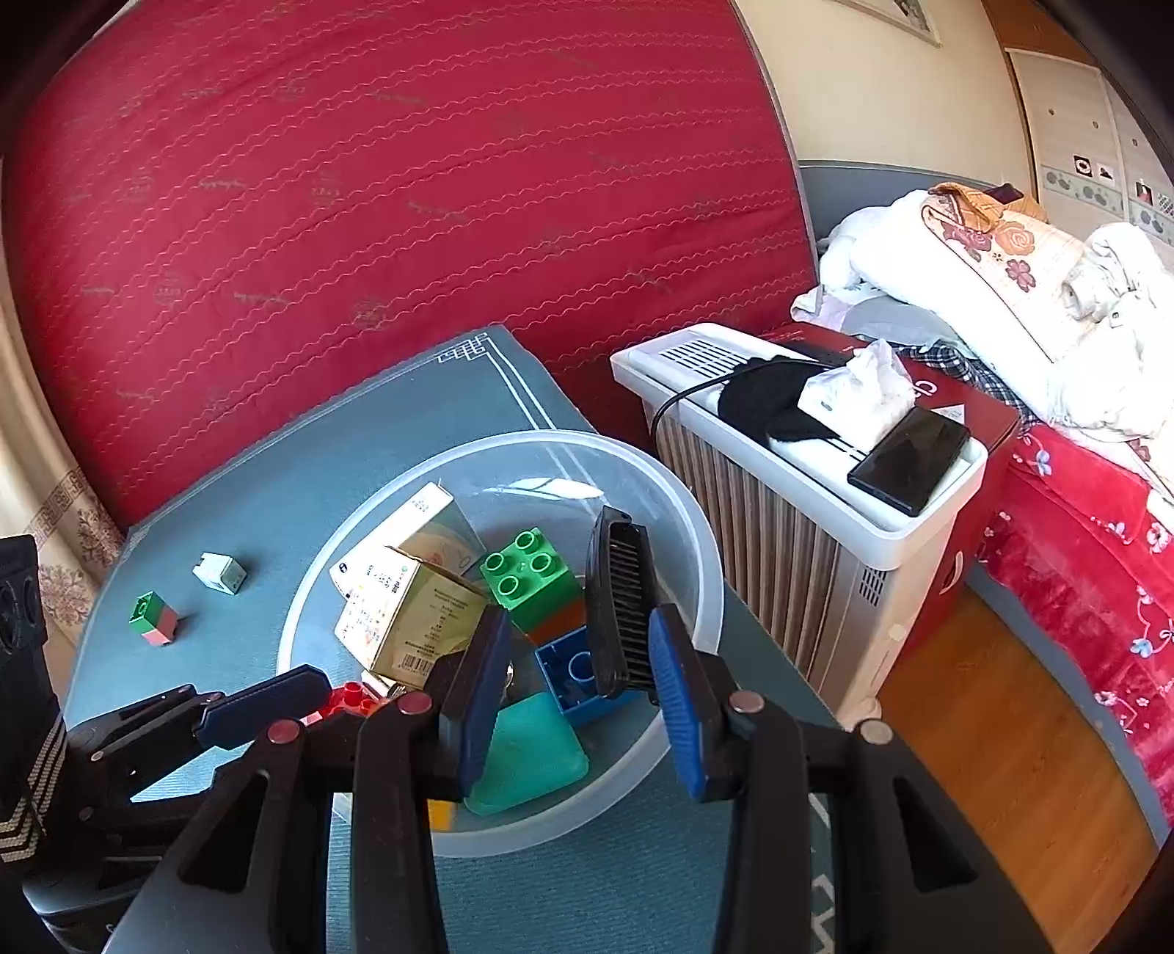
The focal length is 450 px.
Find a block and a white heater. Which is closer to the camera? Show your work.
Block: pixel (532, 581), depth ≈ 17.7 cm
White heater: pixel (829, 568), depth ≈ 43.3 cm
Depths: 17.7 < 43.3
Closer: block
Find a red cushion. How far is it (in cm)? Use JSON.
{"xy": [254, 203], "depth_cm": 44.6}
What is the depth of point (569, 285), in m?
0.70
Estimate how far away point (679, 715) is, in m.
0.08
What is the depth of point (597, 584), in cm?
17.6
